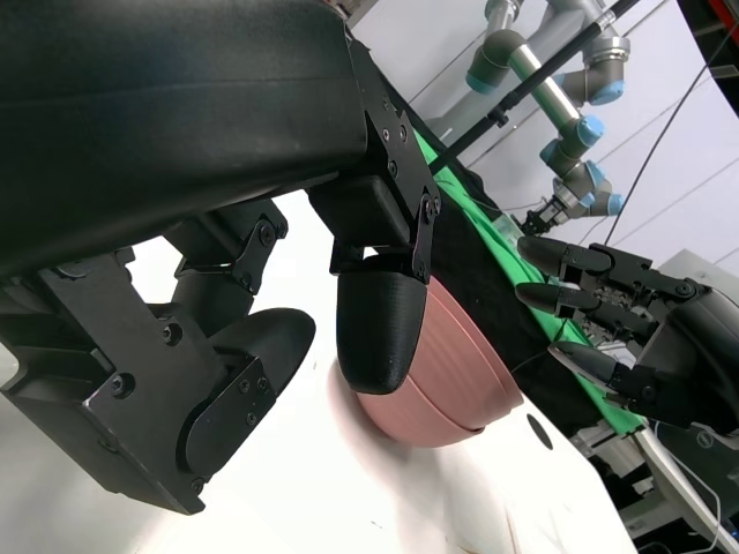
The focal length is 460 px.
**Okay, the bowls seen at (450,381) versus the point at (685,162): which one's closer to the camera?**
the bowls seen at (450,381)

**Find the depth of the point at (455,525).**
33.0 centimetres

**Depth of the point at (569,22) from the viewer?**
202.8 centimetres

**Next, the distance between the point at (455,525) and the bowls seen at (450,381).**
12.2 centimetres

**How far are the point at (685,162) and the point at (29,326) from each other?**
254.5 centimetres

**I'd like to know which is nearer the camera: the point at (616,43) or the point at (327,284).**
the point at (327,284)

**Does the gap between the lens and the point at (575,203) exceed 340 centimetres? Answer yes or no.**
no

